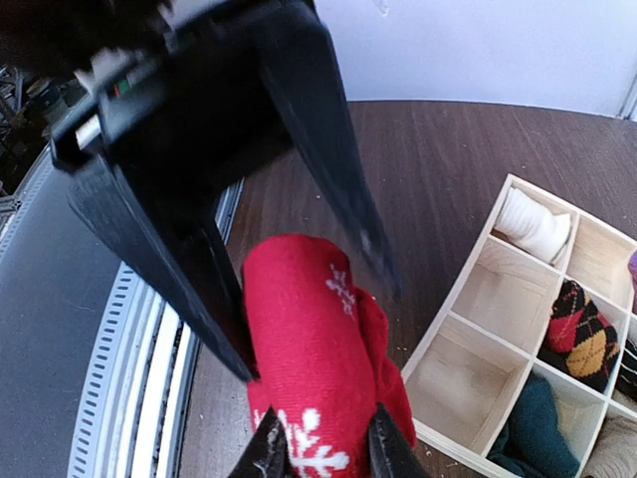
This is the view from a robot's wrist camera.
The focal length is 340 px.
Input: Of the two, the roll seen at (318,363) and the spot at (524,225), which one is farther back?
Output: spot at (524,225)
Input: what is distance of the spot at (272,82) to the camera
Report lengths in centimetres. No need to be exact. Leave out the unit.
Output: 8
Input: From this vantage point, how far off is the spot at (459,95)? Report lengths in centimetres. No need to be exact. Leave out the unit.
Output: 50
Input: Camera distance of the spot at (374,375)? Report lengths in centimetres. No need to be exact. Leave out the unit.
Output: 8
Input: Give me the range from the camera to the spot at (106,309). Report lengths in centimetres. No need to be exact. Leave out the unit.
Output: 34
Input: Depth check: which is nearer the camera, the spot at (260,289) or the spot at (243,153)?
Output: spot at (260,289)
